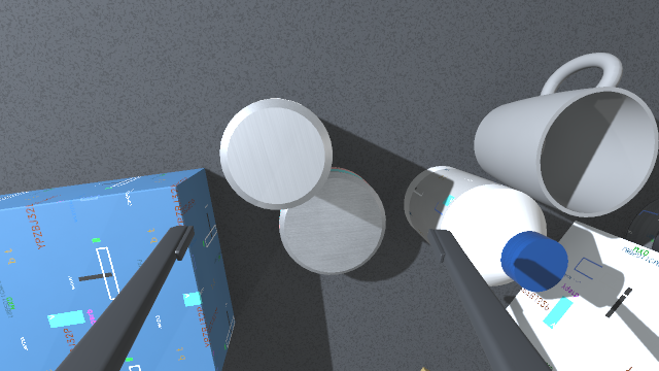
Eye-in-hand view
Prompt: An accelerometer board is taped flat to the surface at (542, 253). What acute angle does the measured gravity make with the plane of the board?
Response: About 90 deg.

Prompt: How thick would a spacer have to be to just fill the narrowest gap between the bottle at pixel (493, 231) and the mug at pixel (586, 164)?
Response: About 0.7 centimetres.

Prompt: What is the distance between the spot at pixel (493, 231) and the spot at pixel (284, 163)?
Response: About 12.8 centimetres.

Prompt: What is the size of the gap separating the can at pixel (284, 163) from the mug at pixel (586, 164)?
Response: About 13.1 centimetres.

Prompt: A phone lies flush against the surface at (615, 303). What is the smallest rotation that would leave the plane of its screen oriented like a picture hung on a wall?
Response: About 0 deg.

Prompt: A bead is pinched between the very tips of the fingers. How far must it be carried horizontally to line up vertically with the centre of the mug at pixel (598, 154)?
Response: About 18.4 centimetres.

